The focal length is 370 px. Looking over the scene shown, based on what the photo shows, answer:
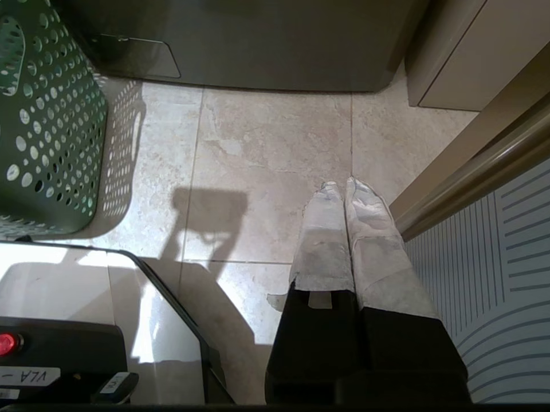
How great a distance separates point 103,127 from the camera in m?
0.800

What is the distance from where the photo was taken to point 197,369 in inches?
18.28

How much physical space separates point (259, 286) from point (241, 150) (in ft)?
0.967

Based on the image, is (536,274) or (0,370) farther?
(0,370)

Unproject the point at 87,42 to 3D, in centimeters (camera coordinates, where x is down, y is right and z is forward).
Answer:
(-31.6, -35.8, 73.9)

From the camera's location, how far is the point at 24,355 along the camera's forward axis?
0.471 m

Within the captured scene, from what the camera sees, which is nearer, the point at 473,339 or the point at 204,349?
the point at 473,339

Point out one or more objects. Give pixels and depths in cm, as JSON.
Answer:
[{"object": "basket", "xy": [30, 143], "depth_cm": 54.1}]

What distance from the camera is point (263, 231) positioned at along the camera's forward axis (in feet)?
2.500

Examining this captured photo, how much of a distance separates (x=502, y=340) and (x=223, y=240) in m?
0.558

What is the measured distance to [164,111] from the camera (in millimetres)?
835

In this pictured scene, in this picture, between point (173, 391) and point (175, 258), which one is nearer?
point (173, 391)

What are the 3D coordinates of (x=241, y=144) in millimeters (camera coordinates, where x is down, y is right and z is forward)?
(-135, -71, 813)

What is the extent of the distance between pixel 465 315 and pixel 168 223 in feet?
1.928

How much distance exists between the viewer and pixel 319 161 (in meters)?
0.800

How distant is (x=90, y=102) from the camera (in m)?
0.738

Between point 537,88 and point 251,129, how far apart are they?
2.114ft

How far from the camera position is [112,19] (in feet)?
2.192
